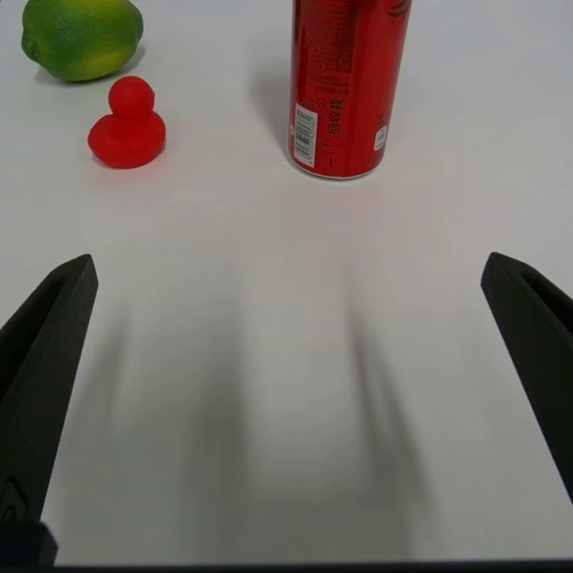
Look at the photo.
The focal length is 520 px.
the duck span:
5.1 centimeters
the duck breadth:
3.5 centimeters
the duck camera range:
29.7 centimeters
